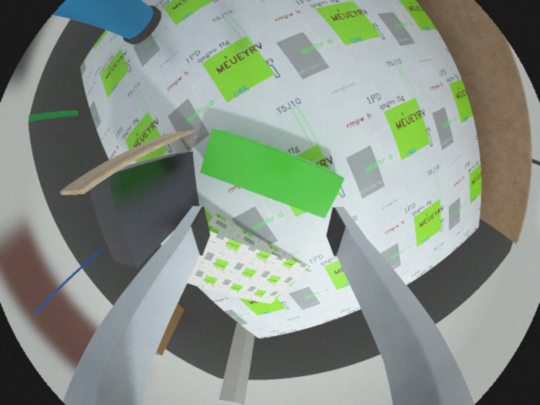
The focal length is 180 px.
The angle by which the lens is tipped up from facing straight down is 21 deg.
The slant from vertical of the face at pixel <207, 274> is 75 deg.
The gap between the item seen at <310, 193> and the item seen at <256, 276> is 6.9 cm.
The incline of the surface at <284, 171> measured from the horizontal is 0 deg.
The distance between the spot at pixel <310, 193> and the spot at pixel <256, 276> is 17.9 cm.
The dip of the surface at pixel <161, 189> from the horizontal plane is 90 deg.
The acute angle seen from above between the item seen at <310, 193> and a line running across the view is 20 deg.
